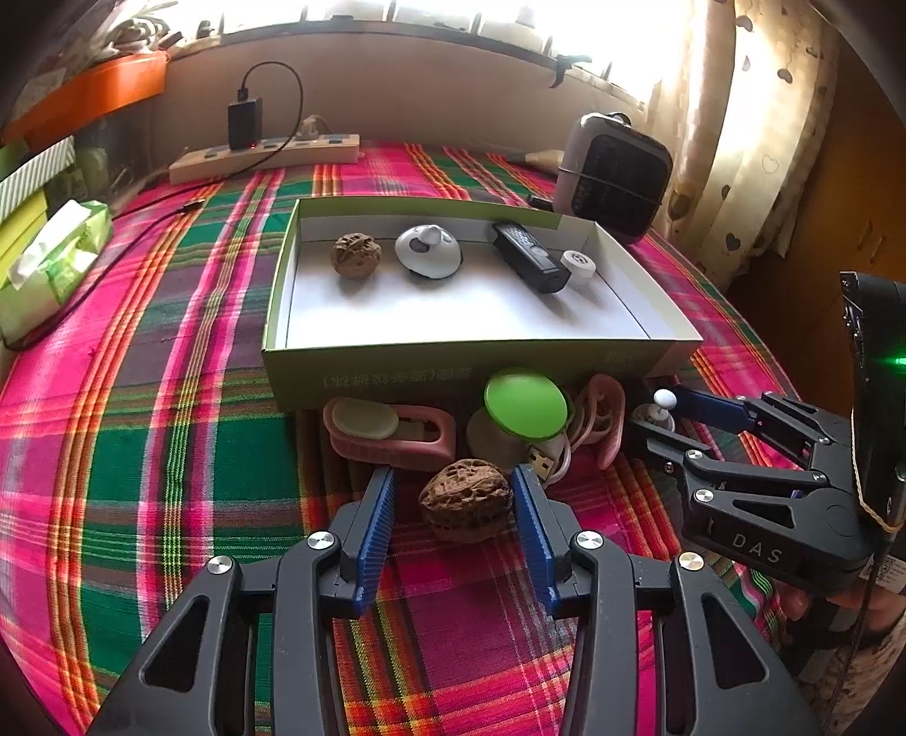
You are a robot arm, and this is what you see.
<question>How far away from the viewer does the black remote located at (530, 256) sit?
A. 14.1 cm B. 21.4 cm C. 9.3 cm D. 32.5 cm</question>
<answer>B</answer>
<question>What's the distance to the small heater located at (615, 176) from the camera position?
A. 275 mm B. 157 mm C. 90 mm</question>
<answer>A</answer>
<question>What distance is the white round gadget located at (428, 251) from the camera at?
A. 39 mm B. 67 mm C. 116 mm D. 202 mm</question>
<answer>D</answer>
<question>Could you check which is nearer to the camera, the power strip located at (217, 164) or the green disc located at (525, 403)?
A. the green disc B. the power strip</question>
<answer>A</answer>
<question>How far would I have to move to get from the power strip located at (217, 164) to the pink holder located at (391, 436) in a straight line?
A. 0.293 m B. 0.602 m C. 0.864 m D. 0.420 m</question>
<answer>D</answer>
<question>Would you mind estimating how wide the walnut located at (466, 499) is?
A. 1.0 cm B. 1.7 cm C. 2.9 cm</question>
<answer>C</answer>
